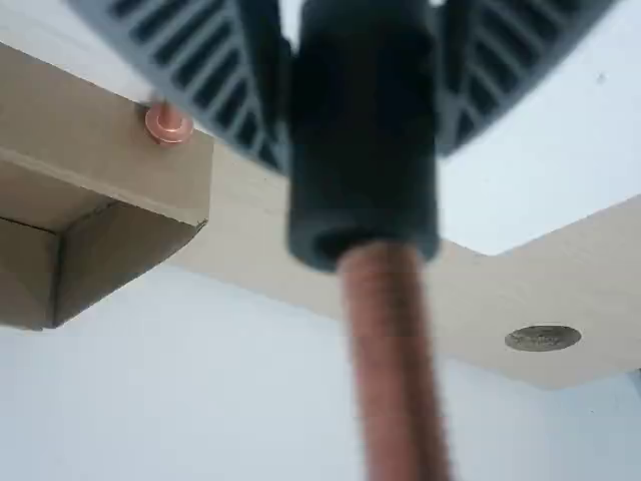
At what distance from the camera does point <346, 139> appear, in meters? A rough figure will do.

0.08 meters from the camera.

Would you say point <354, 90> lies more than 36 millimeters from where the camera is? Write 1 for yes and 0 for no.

1

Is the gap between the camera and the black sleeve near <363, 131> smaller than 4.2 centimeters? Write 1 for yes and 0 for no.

0

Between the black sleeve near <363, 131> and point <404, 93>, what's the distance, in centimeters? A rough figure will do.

About 1 centimeter.

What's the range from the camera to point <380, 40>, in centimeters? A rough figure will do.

Its depth is about 9 centimeters.

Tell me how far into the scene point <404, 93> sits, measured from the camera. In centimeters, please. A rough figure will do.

It's roughly 9 centimeters from the lens.

